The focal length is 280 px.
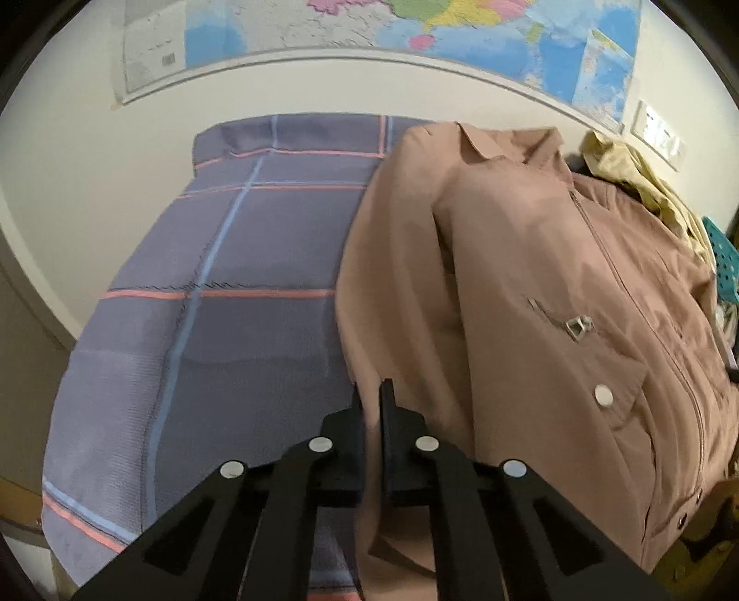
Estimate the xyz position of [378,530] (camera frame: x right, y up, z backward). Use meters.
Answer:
(0.003, -0.079, -0.082)

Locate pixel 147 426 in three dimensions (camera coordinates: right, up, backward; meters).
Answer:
(-0.112, -0.057, -0.103)

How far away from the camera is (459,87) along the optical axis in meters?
0.288

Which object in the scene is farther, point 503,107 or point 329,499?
point 503,107

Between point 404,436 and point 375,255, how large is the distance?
0.112 metres

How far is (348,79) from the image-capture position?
0.925 ft

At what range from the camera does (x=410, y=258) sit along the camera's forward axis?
0.161 metres

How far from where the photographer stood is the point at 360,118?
31.8 centimetres

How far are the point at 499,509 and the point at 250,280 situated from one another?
16.4 centimetres

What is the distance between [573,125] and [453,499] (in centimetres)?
54.3

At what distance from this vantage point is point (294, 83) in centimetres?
27.9

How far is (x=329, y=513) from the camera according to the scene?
92 millimetres

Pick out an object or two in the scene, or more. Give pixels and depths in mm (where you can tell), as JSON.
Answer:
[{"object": "pale yellow garment", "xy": [647, 175]}, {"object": "blue-grey plaid sheet", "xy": [240, 258], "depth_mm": 172}, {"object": "dusty-pink zip jacket", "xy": [530, 277]}, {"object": "map", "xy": [415, 27]}, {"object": "teal perforated basket", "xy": [720, 249]}]

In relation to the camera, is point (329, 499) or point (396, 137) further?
point (396, 137)

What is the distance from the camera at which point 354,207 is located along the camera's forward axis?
0.746ft

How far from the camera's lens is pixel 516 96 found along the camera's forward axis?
0.286 meters

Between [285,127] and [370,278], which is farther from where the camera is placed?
[285,127]

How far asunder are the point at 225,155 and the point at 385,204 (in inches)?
11.13
